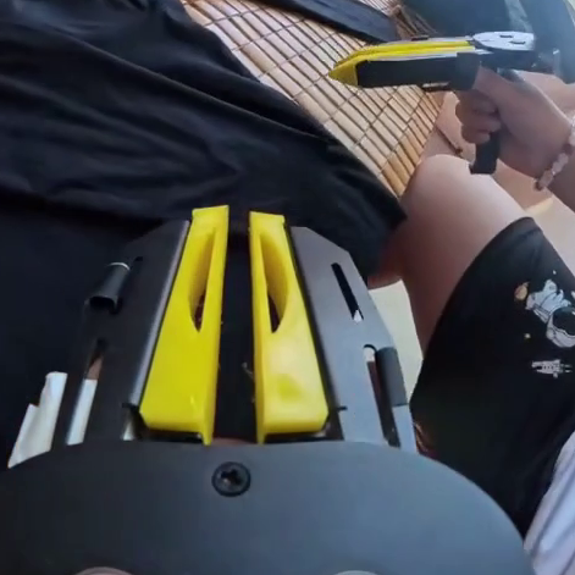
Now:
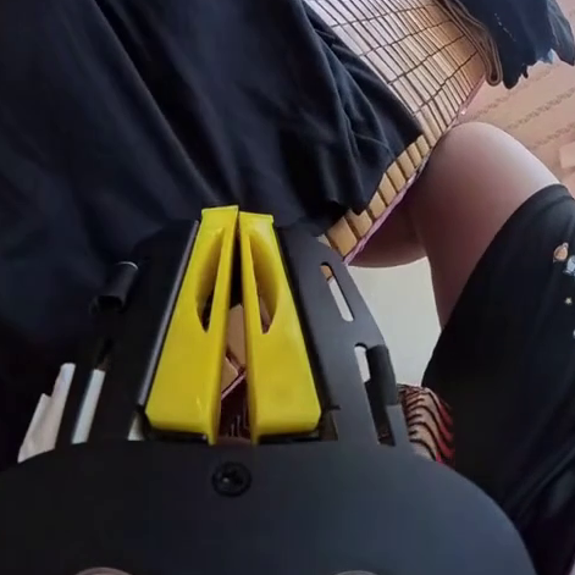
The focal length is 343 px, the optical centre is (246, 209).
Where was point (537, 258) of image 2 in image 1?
[503, 292]
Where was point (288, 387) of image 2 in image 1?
moved
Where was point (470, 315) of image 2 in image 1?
[446, 344]
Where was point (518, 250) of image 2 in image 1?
[486, 285]
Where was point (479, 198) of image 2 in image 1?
[448, 236]
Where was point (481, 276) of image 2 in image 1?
[453, 310]
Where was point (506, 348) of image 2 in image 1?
[477, 374]
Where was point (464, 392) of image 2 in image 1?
[445, 411]
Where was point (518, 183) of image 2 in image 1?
[484, 219]
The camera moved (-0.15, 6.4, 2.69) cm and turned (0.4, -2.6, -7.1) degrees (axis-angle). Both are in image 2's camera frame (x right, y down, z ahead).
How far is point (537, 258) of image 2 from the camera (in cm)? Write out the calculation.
Same point in image 1: (503, 292)
Lens distortion: too large to triangulate
Depth ≈ 20.7 cm
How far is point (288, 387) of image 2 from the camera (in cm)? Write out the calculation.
Same point in image 1: it moved, so can't triangulate
Depth ≈ 6.6 cm
